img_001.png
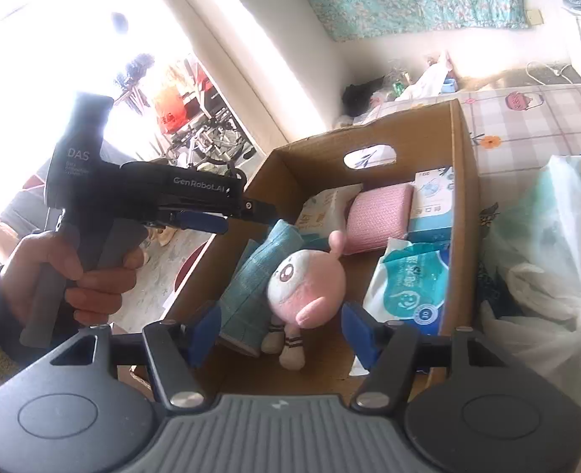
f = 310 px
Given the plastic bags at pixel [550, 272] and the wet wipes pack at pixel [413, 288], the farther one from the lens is the wet wipes pack.
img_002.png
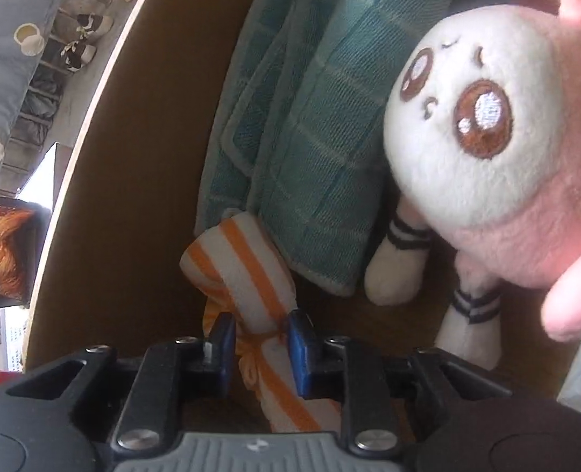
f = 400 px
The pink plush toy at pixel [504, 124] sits 9 centimetres from the camera.
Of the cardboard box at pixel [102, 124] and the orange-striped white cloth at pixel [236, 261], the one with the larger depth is the orange-striped white cloth.
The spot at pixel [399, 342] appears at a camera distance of 17 centimetres.
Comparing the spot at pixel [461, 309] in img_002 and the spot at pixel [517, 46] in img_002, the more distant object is the spot at pixel [461, 309] in img_002.
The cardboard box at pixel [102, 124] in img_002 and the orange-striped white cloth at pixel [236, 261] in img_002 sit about 8 centimetres from each other.
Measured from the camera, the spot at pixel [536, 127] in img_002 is 9 centimetres away.
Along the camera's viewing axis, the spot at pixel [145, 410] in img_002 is 6 centimetres out.
